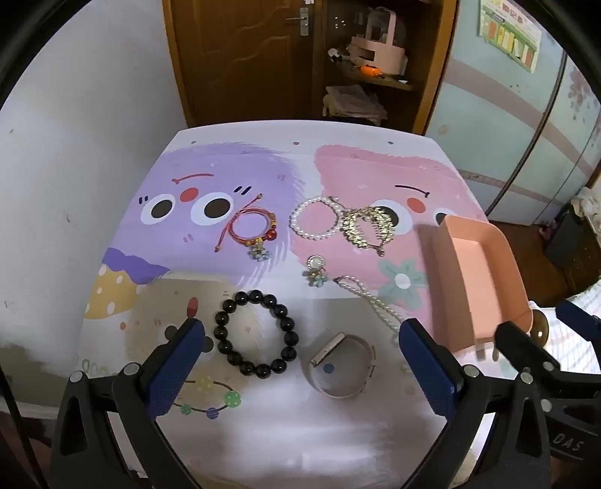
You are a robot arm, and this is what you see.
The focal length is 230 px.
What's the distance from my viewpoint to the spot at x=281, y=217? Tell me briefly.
The camera is separated from the spot at x=281, y=217 by 31.0 centimeters.
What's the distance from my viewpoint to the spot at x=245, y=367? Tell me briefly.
The camera is separated from the spot at x=245, y=367 by 19.5 centimeters.
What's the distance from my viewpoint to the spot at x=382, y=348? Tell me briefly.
The camera is separated from the spot at x=382, y=348 by 21.8 centimeters.
